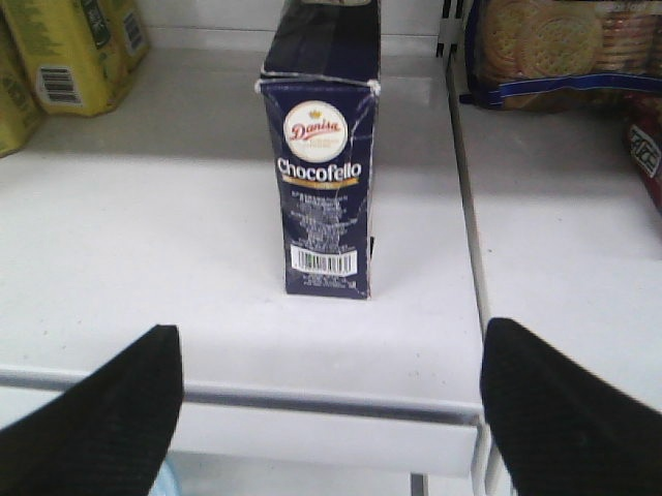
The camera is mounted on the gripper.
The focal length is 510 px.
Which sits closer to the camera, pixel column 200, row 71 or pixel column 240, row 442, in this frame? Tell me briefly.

Pixel column 240, row 442.

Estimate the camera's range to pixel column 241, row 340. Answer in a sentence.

The camera is 24.3 centimeters from pixel column 241, row 340.

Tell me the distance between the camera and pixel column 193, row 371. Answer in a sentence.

That's 23.1 centimeters.

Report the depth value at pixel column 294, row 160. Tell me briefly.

Roughly 19.6 centimeters from the viewpoint.

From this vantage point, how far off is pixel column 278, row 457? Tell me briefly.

About 23.4 centimeters from the camera.

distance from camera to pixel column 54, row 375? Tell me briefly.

Somewhere near 23.2 centimeters.

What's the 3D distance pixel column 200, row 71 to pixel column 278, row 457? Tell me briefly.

33.4 centimeters or so.

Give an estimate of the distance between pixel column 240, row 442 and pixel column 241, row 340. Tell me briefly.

Roughly 4.5 centimeters in a straight line.

